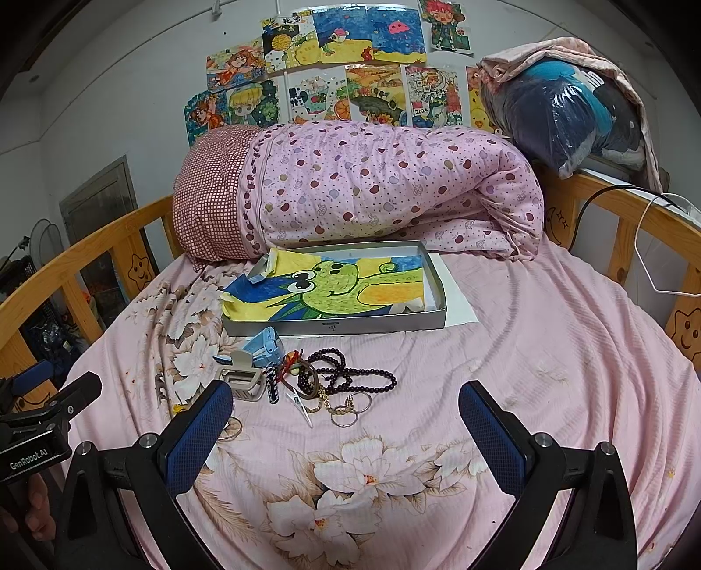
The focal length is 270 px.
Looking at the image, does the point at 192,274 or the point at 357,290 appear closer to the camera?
the point at 357,290

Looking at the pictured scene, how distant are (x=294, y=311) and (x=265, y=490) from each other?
0.296 meters

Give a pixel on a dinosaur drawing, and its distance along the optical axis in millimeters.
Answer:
[333, 285], 503 millimeters

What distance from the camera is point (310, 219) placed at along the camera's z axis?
0.535 m

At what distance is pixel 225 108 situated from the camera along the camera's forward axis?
931 millimetres

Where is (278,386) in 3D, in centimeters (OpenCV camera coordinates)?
(-8.3, 10.0, 31.8)

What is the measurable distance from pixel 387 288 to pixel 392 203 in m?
0.171

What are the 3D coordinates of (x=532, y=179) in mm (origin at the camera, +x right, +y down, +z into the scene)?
(391, -262, 418)

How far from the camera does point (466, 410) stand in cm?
9.8

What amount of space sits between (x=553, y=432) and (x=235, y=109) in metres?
1.477

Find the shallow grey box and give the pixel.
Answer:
[333,327]

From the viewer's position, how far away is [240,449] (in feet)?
0.783

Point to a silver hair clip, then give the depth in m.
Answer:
(301, 407), 0.289 m

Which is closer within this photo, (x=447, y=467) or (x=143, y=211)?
(x=447, y=467)

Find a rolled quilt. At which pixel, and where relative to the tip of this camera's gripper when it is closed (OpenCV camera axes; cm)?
[373, 189], offset (5.2, -26.3, 36.2)

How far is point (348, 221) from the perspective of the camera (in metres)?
0.523

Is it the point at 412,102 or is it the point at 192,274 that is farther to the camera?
the point at 412,102

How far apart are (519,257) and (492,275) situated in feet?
0.311

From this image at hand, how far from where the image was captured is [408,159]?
1.538 feet

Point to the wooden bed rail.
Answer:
(649,219)

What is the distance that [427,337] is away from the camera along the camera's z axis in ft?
1.174

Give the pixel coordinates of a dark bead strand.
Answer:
(351, 375)

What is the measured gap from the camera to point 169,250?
1366mm
